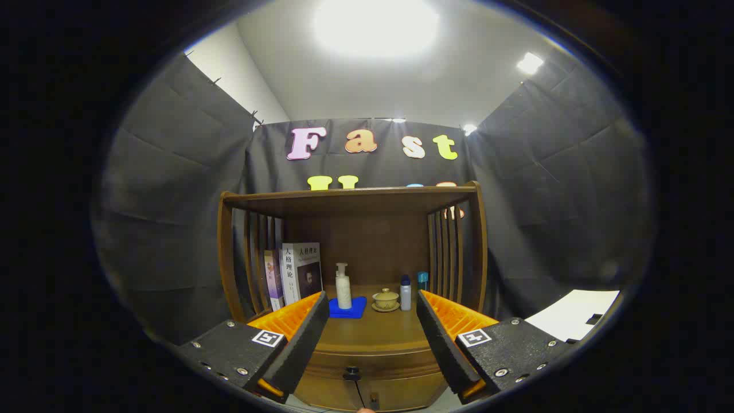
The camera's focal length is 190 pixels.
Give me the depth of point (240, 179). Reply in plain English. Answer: The z-distance from the camera to point (240, 179) is 100.7 cm.
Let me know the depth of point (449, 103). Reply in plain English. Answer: In this image, the depth of point (449, 103) is roughly 208.6 cm.
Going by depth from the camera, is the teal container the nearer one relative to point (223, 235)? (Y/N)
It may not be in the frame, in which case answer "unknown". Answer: N
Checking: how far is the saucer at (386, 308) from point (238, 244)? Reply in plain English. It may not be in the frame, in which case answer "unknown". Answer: distance from the saucer at (386, 308) to point (238, 244) is roughly 88.7 cm
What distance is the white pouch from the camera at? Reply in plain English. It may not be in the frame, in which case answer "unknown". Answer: unknown
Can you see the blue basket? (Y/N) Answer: N
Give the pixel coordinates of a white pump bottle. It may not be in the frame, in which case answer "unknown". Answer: (343, 286)
